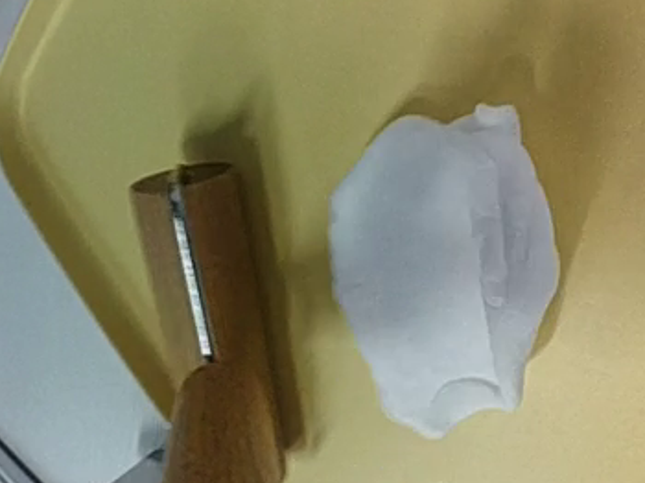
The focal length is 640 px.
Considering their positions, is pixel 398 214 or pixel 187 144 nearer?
pixel 398 214

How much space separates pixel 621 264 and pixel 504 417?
0.179 ft

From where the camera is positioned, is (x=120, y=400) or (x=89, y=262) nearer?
(x=89, y=262)

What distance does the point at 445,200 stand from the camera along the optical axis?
0.139m

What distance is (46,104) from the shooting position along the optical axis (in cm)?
21.8

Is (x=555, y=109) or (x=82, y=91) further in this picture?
(x=82, y=91)

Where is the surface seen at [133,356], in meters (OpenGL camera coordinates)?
(-0.070, -0.044, -0.230)

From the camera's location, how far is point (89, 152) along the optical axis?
0.215 meters

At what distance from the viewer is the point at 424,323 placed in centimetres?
15.2

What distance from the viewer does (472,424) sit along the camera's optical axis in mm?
171

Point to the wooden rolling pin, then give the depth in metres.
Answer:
(203,284), 0.163 metres

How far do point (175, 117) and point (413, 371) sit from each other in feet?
0.334

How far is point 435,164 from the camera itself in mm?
138

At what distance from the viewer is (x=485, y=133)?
0.134m

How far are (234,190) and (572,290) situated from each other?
0.304 ft

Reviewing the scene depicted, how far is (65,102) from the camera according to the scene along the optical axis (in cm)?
21.2

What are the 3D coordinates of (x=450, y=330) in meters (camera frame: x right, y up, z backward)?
(0.031, -0.021, -0.149)

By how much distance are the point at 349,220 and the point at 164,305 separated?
57 mm
